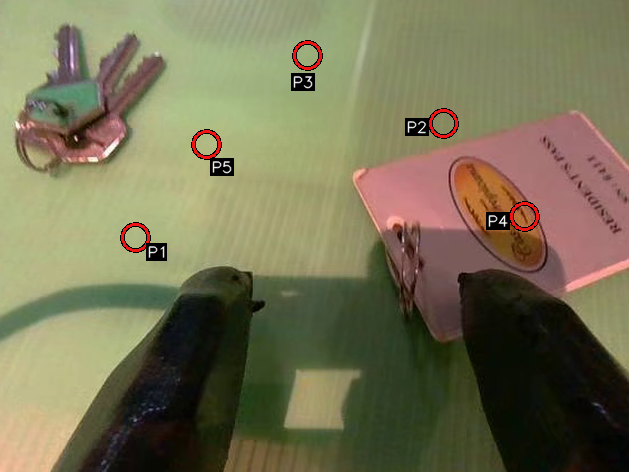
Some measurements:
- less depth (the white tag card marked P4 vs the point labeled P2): the white tag card marked P4
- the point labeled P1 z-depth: 12.4 cm
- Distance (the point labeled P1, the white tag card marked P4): 10.7 cm
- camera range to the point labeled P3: 15.8 cm
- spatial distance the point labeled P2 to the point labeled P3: 5.3 cm
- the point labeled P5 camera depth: 13.9 cm
